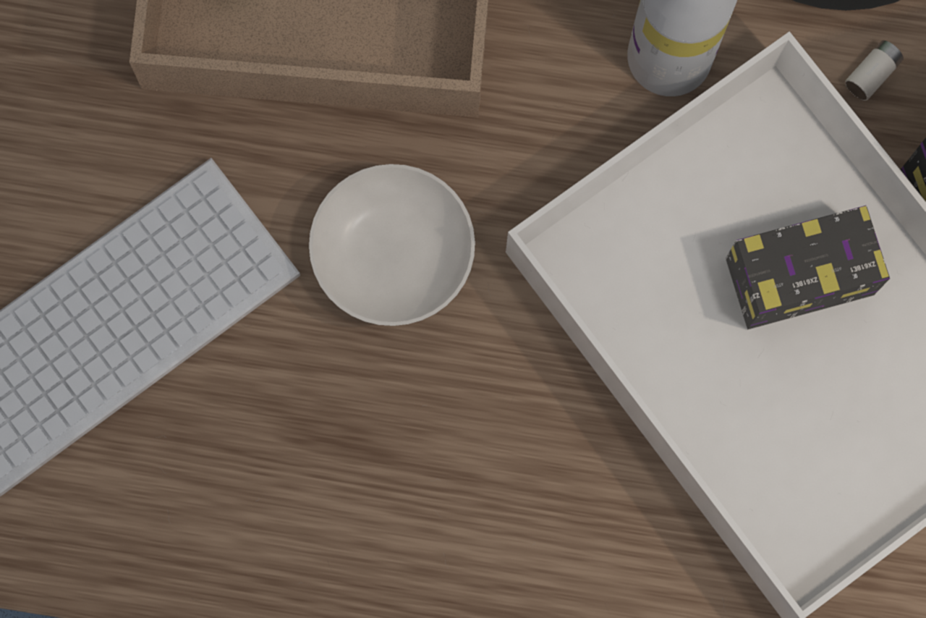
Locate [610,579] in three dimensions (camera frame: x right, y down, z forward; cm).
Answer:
(12.5, 22.9, 178.5)

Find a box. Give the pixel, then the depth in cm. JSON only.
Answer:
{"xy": [806, 267], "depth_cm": 176.6}

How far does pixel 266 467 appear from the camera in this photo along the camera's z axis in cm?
180.2

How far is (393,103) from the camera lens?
1.845 metres

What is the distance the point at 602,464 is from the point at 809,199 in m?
0.298

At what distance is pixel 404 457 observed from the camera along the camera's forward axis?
1804 mm

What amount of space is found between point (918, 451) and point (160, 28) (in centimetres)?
76.2

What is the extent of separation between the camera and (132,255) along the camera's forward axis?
182.1 cm

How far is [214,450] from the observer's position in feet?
5.920

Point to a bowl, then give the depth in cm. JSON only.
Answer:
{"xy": [391, 244], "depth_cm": 183.8}

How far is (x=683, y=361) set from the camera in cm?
182.0

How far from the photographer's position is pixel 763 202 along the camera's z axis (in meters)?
1.849

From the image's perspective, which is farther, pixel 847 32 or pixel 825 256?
pixel 847 32

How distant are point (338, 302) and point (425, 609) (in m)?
0.270

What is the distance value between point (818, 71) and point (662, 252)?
0.205 metres

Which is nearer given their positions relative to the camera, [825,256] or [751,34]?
[825,256]

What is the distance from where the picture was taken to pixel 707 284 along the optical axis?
183.4cm

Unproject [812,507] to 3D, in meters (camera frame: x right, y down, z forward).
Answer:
(0.298, 0.169, 1.795)
